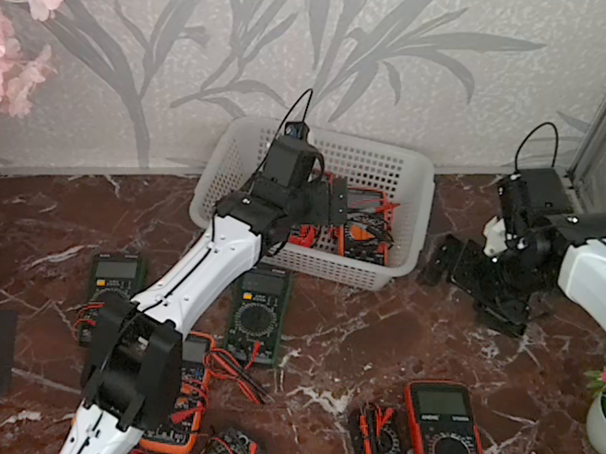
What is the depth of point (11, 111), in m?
0.729
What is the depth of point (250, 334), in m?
0.993
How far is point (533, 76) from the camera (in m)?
1.129
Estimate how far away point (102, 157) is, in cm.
125.2
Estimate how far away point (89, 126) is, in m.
1.196
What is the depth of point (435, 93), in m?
1.159
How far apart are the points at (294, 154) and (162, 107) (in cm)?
39.7
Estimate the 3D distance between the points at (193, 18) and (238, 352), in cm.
50.9
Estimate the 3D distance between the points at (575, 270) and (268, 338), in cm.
46.3
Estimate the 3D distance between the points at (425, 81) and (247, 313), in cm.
49.4
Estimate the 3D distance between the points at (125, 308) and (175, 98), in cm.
55.1
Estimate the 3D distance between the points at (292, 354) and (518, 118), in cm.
59.9
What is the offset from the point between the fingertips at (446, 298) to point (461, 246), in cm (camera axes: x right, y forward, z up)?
-0.7, -7.8, 7.1
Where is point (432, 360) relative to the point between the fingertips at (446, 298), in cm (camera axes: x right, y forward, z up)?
0.7, 8.8, -9.9
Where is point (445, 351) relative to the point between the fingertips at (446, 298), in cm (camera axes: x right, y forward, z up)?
2.9, 9.9, -8.8
